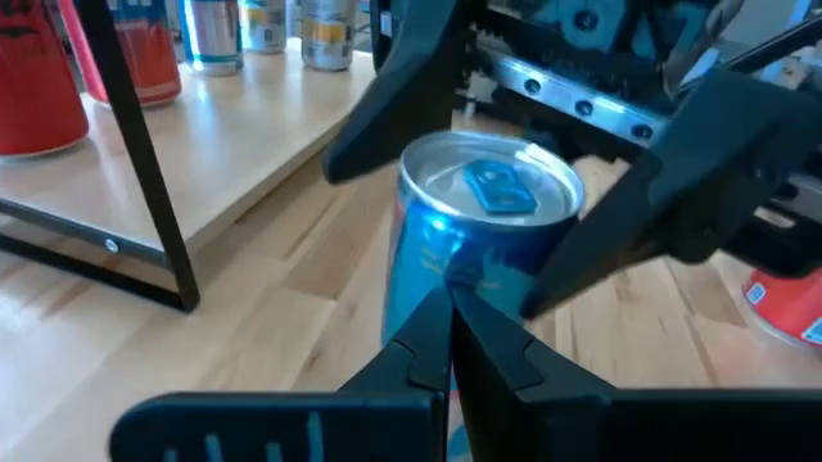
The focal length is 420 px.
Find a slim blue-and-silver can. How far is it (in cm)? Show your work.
Location: (207, 62)
Opposite edges: (183, 37), (239, 37)
Apparent size = 239 − 183 = 56 px
Actual size ≈ 5.0 cm
Depth = focal length × actual size ÷ apparent size = 420 × 5.0 ÷ 56 = 37.5 cm
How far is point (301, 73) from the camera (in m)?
0.445
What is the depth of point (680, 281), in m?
0.313
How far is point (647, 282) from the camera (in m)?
0.307
